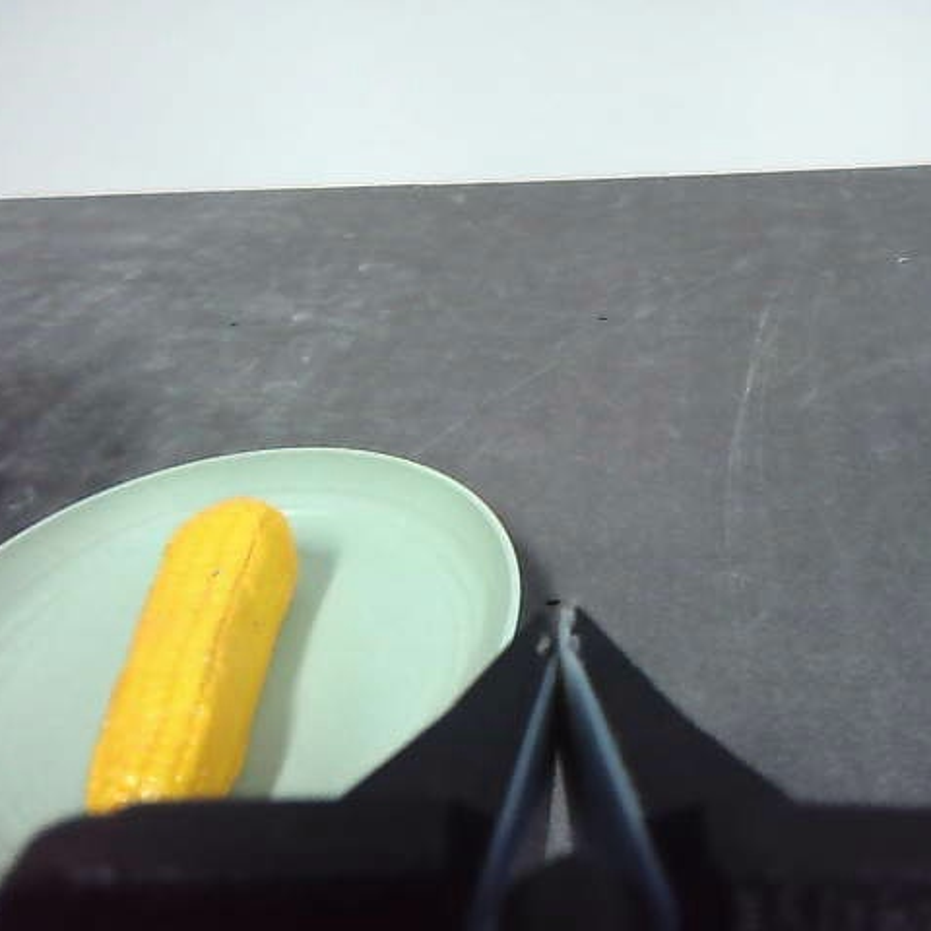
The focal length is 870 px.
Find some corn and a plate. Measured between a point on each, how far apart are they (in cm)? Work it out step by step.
Corn: at (196, 650), depth ≈ 24.9 cm
Plate: at (412, 563), depth ≈ 32.7 cm
Offset across the image ≈ 5.0 cm
Depth offset = 32.7 - 24.9 = 7.8 cm
Straight-line distance = sqrt(offset across the image^2 + depth offset^2) = sqrt(5.0^2 + 7.8^2) = 9.3 cm
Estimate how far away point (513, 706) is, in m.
0.10
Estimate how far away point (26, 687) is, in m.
0.29
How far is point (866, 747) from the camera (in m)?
0.26
